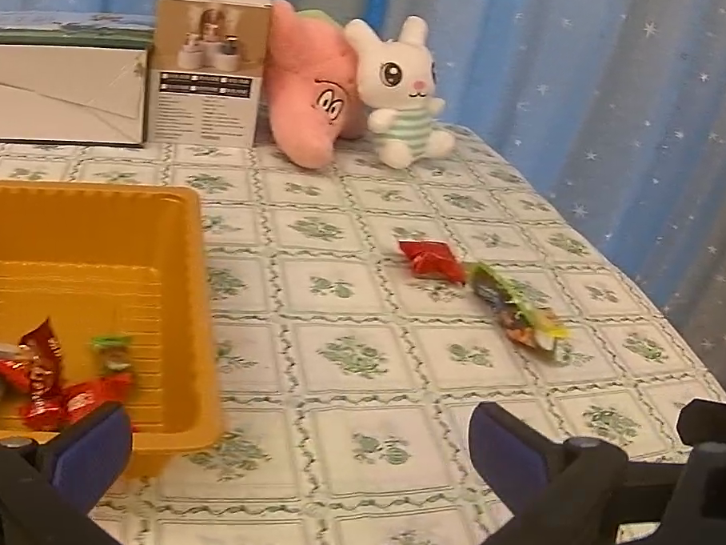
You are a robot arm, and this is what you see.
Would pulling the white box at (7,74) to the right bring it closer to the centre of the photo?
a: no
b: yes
b: yes
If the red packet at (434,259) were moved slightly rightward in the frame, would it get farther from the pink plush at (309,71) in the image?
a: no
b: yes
b: yes
